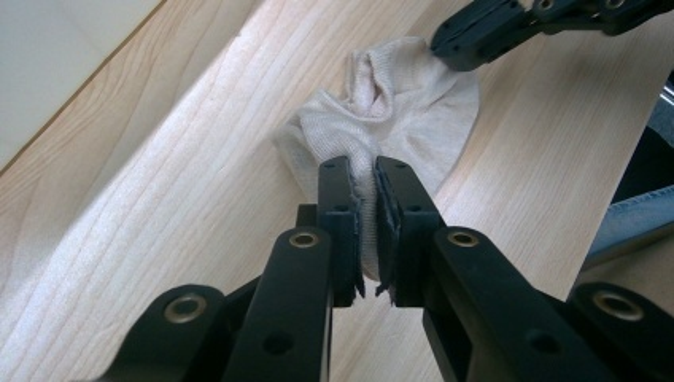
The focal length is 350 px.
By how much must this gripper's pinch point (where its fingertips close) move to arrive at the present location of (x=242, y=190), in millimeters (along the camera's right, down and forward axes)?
(-53, 4, 68)

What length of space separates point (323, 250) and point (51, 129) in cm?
17.2

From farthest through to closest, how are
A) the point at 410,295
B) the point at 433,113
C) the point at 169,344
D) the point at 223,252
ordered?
the point at 433,113 > the point at 223,252 > the point at 410,295 > the point at 169,344

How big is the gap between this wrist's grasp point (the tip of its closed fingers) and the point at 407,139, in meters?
0.087

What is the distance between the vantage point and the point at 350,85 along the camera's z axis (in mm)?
188

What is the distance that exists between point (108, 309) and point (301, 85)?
14.5cm

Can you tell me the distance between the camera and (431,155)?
0.185 m

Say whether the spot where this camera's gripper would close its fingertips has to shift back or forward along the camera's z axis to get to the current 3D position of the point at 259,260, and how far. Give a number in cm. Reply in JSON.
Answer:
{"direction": "forward", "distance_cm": 6.3}

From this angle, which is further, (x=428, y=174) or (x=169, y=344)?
(x=428, y=174)

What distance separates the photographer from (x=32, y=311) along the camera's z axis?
153mm

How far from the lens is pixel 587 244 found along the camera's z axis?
19.6cm

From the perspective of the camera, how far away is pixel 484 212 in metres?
0.191

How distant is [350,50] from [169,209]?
131 mm

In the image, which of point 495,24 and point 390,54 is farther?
point 390,54

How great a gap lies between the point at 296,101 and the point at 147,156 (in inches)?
3.20

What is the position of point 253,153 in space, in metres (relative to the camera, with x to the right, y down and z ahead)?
(-0.044, -0.020, 0.180)

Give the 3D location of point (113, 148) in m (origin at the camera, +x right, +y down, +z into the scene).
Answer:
(-0.111, -0.021, 0.170)

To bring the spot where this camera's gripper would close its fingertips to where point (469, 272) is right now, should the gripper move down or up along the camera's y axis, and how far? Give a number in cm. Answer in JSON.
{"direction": "down", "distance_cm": 2.0}

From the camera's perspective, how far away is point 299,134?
0.163 metres

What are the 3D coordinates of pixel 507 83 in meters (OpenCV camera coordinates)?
(0.103, -0.065, 0.208)

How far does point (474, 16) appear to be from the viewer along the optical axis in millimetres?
152

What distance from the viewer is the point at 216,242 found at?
0.554 ft

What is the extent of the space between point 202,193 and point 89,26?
0.289 feet

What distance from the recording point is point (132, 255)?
0.534 ft

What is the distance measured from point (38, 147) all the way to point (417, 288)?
188 mm

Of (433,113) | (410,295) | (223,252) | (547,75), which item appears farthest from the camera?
(547,75)

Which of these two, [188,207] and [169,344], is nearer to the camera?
[169,344]
